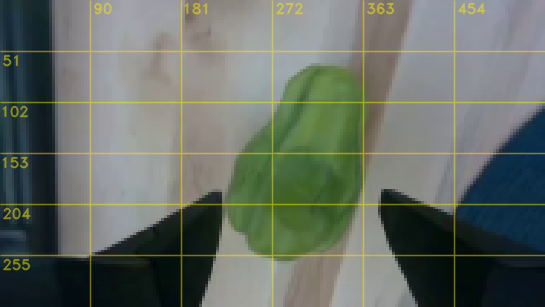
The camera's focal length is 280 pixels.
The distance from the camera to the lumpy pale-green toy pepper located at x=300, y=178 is 12 centimetres.
